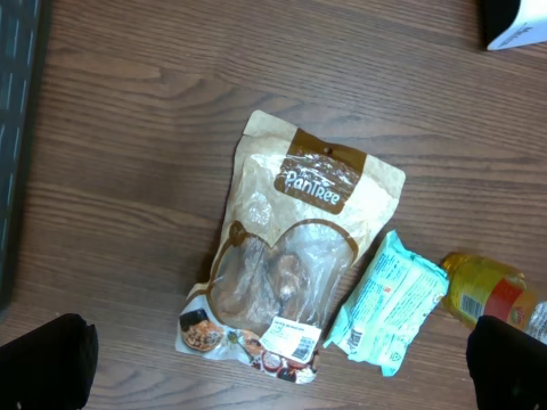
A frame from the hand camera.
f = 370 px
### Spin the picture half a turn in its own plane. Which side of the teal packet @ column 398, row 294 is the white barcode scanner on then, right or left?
Left.

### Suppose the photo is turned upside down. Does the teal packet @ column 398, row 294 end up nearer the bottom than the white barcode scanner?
No.

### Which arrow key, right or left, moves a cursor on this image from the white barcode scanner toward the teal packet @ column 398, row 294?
Left.

